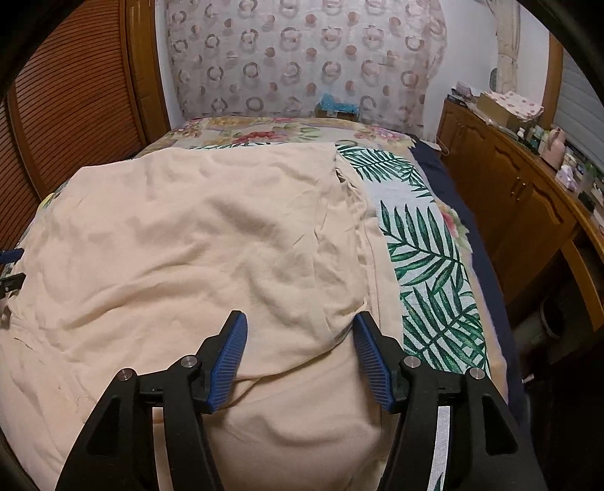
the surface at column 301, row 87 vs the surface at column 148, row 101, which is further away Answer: surface at column 301, row 87
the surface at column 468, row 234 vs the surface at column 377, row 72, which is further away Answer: surface at column 377, row 72
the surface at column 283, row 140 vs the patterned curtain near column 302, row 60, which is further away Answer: patterned curtain near column 302, row 60
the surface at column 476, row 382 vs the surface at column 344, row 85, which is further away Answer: surface at column 344, row 85
